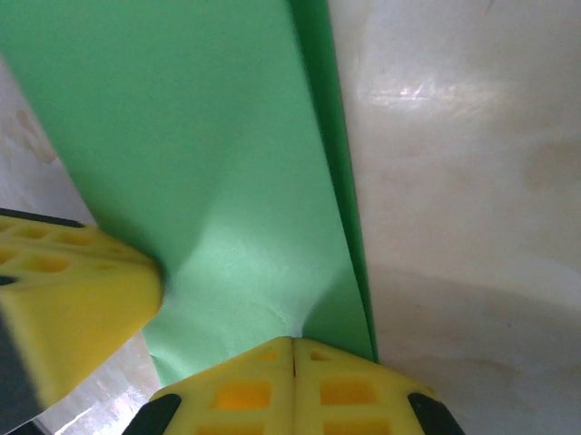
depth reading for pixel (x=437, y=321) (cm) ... 6.8
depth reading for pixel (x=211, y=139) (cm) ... 8.0
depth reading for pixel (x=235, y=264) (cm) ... 9.2
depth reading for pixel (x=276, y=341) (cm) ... 8.6
